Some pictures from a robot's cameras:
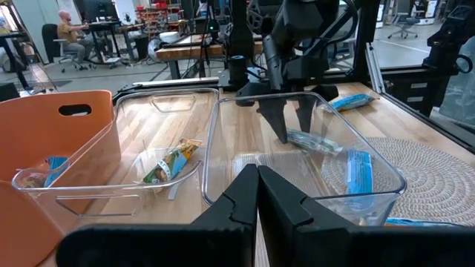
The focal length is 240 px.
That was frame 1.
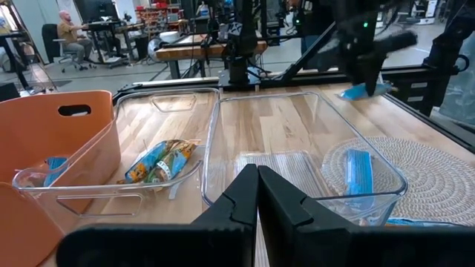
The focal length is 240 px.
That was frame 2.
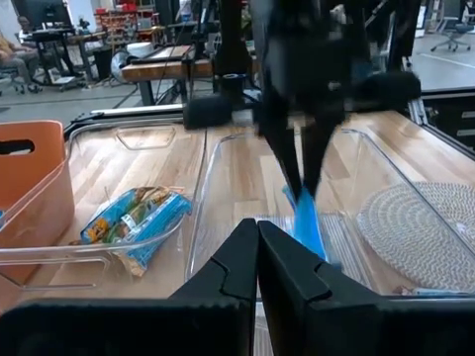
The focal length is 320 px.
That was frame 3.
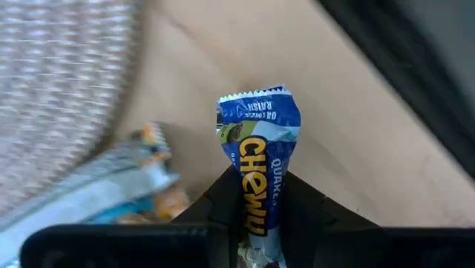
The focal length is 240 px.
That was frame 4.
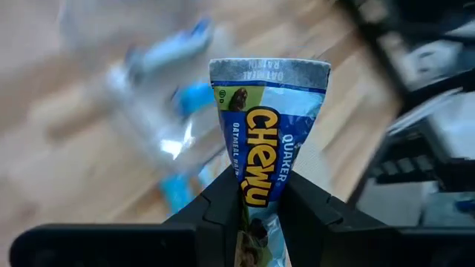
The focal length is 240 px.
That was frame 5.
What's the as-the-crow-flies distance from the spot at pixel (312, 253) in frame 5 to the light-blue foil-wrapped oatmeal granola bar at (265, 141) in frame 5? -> The spot at pixel (312, 253) in frame 5 and the light-blue foil-wrapped oatmeal granola bar at (265, 141) in frame 5 are 3.5 cm apart.
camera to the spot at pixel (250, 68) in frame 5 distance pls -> The spot at pixel (250, 68) in frame 5 lies at roughly 7.8 cm from the camera.
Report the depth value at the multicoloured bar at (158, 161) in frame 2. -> Looking through the camera, the multicoloured bar at (158, 161) in frame 2 is about 36.6 cm away.
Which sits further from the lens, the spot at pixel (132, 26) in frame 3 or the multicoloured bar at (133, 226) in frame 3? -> Comparing the spot at pixel (132, 26) in frame 3 and the multicoloured bar at (133, 226) in frame 3, the more distant object is the spot at pixel (132, 26) in frame 3.
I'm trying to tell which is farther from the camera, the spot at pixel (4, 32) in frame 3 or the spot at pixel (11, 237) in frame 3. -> Given the spot at pixel (4, 32) in frame 3 and the spot at pixel (11, 237) in frame 3, the farther one from the lens is the spot at pixel (4, 32) in frame 3.
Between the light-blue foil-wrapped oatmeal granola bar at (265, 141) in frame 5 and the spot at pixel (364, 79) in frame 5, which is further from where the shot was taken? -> Given the spot at pixel (364, 79) in frame 5 and the light-blue foil-wrapped oatmeal granola bar at (265, 141) in frame 5, the farther one from the lens is the spot at pixel (364, 79) in frame 5.
